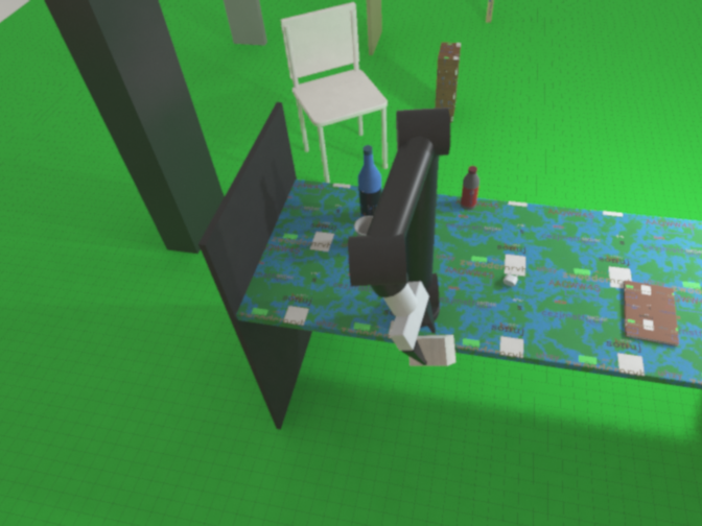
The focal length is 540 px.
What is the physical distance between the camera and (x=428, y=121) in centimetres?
112.3

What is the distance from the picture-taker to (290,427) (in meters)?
2.278

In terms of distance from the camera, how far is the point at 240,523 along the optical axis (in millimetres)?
2046

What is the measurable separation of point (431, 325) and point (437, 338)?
0.045 m

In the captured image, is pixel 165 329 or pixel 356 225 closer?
pixel 356 225

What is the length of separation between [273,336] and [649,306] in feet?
4.146

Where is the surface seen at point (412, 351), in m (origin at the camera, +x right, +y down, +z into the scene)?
(0.130, 0.188, 1.147)

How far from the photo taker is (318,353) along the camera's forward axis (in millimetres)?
2502

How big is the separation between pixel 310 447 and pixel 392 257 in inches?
56.43

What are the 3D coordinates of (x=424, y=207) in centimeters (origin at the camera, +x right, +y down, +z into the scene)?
(17.5, -13.2, 127.3)

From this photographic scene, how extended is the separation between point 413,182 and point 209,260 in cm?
63.5

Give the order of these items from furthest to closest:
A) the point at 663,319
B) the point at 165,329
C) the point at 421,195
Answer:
the point at 165,329
the point at 663,319
the point at 421,195

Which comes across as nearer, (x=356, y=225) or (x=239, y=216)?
(x=239, y=216)

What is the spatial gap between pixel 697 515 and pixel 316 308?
1.610 m

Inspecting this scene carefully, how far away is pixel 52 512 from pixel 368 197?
1.724 meters

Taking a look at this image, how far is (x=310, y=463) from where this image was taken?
85.47 inches

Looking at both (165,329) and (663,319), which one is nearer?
(663,319)

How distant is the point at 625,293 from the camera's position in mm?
1589

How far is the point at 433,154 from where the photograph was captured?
1.144 meters

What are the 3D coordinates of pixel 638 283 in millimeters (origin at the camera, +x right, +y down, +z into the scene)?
(875, 62, 1610)

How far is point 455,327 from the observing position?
5.148 ft

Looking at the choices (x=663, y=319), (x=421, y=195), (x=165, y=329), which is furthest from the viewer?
(x=165, y=329)

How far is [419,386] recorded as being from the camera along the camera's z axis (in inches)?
92.67
